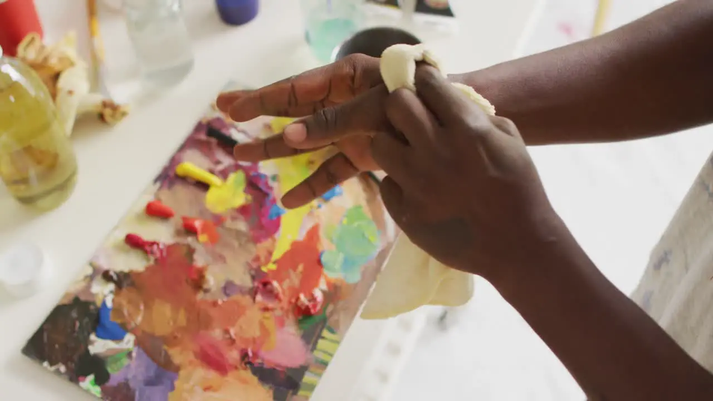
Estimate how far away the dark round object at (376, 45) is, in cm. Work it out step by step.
Endpoints: (338, 47), (421, 41)
Physical size ≈ 8.7 cm
Size in pixels = √((421 − 338)² + (47 − 41)²) = 83 px
Focal length ≈ 620 px
Distance from the camera = focal length × physical size / size in pixels = 620 × 8.7 / 83 = 65.0 cm
